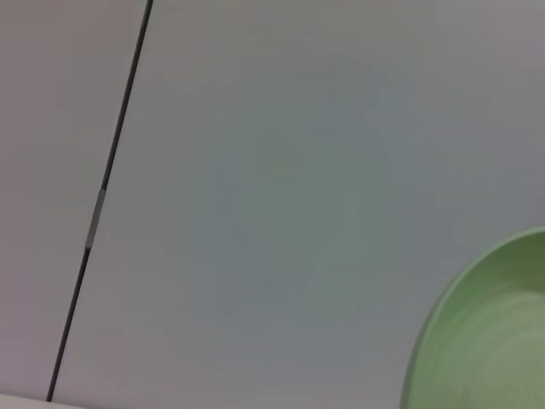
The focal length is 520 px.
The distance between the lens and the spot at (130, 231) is 39.3 centimeters.
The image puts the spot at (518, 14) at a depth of 42.0 centimeters.
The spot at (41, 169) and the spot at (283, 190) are 17.9 centimeters apart.
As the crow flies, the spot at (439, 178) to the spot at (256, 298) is 17.6 centimeters.
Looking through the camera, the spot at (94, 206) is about 38.9 centimeters away.
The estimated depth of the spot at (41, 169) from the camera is 38.3 centimeters.
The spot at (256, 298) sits 40.7 centimeters from the camera.
